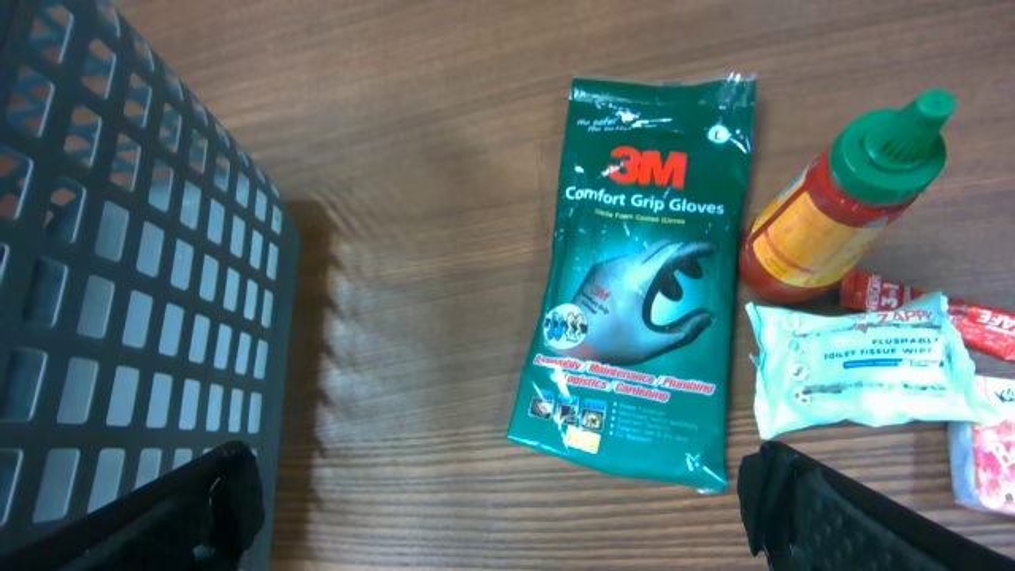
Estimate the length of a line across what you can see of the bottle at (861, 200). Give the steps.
True size: about 4.3 cm
Opposite edges: (819, 159), (886, 225)
Size in the image = sqrt((886 - 819)^2 + (225 - 159)^2) = 94 px
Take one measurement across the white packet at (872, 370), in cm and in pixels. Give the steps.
True size: about 6.7 cm
Opposite edges: (868, 312), (876, 426)
Size in the image = sqrt((876 - 868)^2 + (426 - 312)^2) = 114 px
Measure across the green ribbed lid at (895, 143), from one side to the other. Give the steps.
True size: about 3.8 cm
Opposite edges: (883, 109), (915, 195)
Size in the image = sqrt((915 - 883)^2 + (195 - 109)^2) = 92 px
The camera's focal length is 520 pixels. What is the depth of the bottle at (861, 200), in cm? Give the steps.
Distance from the camera = focal length * true size / size in the image = 520 * 4.3 / 94 = 23.8 cm
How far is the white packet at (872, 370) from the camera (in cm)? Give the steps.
Distance from the camera = focal length * true size / size in the image = 520 * 6.7 / 114 = 30.6 cm
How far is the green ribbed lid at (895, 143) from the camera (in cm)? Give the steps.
Distance from the camera = focal length * true size / size in the image = 520 * 3.8 / 92 = 21.5 cm
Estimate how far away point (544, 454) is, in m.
0.349
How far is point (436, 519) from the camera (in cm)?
34.9
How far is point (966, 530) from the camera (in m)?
0.295
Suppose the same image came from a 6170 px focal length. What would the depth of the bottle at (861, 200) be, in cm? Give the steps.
Distance from the camera = focal length * true size / size in the image = 6170 * 4.3 / 94 = 282.2 cm
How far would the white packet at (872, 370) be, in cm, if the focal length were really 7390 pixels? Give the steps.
Distance from the camera = focal length * true size / size in the image = 7390 * 6.7 / 114 = 434.3 cm
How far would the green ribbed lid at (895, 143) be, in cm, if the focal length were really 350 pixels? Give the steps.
Distance from the camera = focal length * true size / size in the image = 350 * 3.8 / 92 = 14.5 cm
